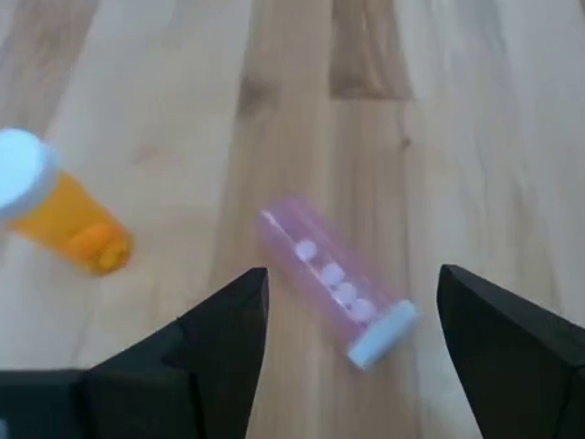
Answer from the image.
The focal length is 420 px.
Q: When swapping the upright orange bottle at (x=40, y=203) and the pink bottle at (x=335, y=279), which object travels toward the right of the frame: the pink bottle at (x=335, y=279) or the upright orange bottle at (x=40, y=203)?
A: The upright orange bottle
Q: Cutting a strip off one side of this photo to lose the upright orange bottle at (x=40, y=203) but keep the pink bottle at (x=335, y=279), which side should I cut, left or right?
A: Left
